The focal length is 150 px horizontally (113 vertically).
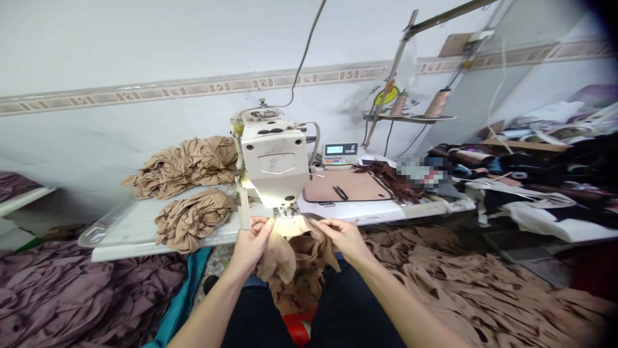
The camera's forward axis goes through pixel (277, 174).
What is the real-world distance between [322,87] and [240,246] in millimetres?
905

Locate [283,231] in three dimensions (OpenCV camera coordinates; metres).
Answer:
(0.013, 0.159, 0.318)

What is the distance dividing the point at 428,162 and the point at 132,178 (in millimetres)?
1268

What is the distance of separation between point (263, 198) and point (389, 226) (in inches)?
46.00

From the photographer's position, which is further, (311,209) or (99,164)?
(99,164)

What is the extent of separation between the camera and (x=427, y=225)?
1.019m

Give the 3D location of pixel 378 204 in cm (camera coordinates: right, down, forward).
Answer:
(34.2, 13.6, 51.1)

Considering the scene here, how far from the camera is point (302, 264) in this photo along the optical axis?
1.494ft

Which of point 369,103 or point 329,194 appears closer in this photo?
point 329,194

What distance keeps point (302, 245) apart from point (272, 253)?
144 mm

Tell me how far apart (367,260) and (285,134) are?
0.332 metres

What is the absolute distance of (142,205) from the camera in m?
0.607

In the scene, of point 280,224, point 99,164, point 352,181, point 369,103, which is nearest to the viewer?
point 280,224

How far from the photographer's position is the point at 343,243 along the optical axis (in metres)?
0.306

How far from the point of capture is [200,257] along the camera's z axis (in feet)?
3.593

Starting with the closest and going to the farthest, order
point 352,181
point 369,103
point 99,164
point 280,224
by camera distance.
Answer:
point 280,224 < point 352,181 < point 369,103 < point 99,164

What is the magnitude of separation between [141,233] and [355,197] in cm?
72.9

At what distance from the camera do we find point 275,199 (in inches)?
10.45

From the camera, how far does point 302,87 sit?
729mm

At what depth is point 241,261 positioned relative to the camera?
0.285 metres

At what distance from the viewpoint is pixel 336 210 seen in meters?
0.514

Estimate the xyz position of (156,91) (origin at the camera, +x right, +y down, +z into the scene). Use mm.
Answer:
(-498, -459, 632)
